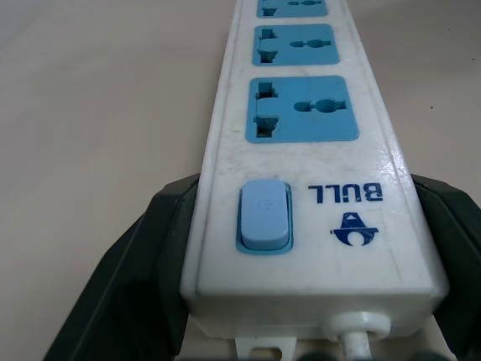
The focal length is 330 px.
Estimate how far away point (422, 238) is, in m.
0.071
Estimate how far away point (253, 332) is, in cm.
7.9
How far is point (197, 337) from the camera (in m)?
0.088
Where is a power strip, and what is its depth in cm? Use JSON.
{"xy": [279, 272], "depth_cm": 6.8}
